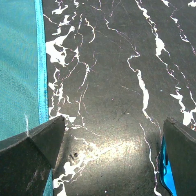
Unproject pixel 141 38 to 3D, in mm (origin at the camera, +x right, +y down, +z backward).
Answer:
(55, -76, -219)

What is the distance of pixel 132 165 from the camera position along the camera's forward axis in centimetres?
16.1

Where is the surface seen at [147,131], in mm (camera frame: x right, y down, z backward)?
(50, 34, -173)

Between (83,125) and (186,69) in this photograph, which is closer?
(83,125)

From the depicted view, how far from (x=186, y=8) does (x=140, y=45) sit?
102 mm

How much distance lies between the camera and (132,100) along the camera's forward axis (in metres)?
0.186

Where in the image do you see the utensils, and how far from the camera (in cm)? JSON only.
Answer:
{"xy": [165, 173], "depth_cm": 15.5}

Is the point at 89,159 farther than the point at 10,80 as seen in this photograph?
No

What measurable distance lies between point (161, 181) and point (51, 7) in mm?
242

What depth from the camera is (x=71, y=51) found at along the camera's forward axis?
0.212 meters

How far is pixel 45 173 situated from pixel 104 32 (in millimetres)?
173

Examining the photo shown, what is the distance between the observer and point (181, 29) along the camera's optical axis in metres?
0.225

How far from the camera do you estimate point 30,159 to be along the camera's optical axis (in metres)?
0.099

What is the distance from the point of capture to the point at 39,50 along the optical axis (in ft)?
0.696

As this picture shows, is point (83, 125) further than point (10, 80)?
No

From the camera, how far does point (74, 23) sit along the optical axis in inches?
8.99

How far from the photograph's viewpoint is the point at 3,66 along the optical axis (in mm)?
205

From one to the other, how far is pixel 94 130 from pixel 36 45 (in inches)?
4.73
